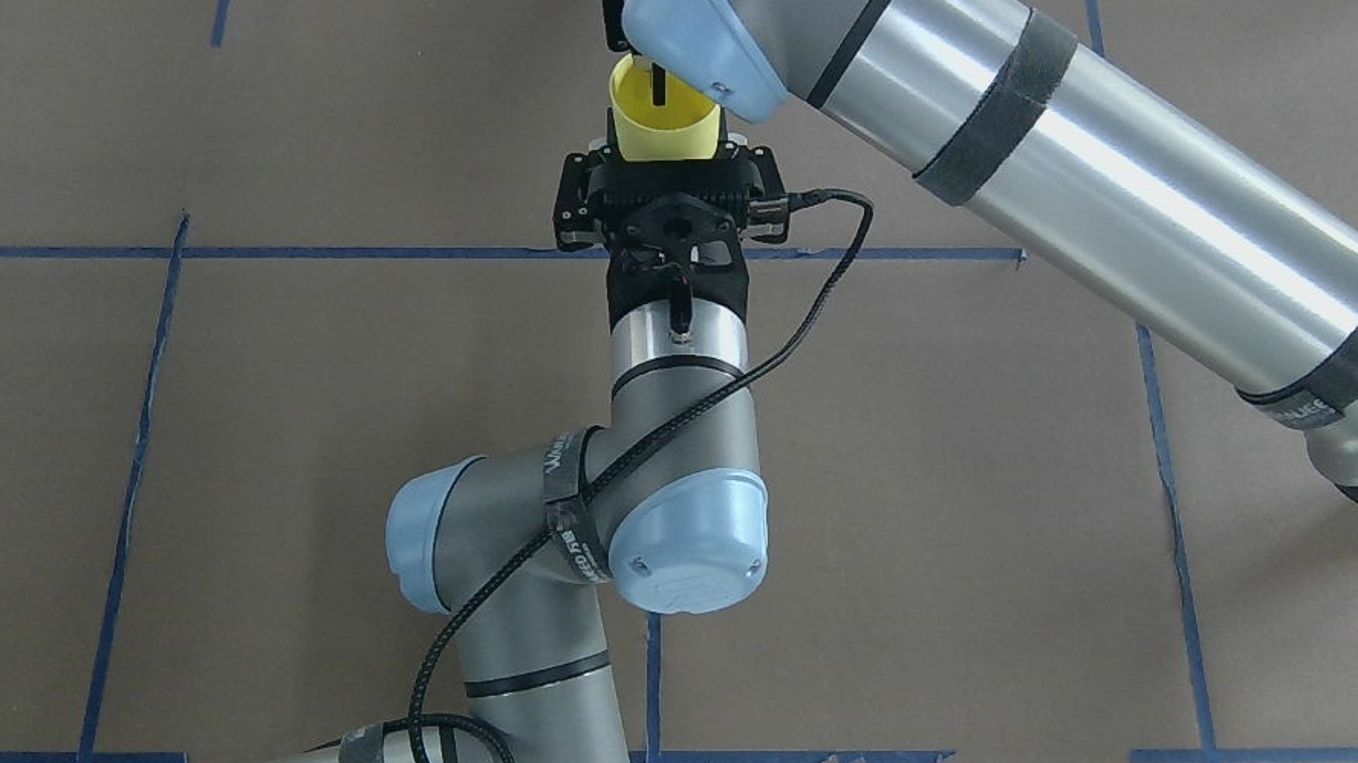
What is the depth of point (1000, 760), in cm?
75.9
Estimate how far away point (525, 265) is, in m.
0.892
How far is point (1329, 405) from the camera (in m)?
0.414
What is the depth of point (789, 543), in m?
0.812
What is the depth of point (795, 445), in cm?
84.0
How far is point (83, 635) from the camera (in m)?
0.784
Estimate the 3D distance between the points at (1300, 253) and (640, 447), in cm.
28.8
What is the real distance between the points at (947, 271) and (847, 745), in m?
0.390
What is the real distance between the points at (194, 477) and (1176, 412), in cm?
77.2
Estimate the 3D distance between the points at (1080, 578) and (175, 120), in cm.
84.5
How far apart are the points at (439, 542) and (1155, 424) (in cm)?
59.1
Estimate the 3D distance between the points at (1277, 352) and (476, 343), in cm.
60.5
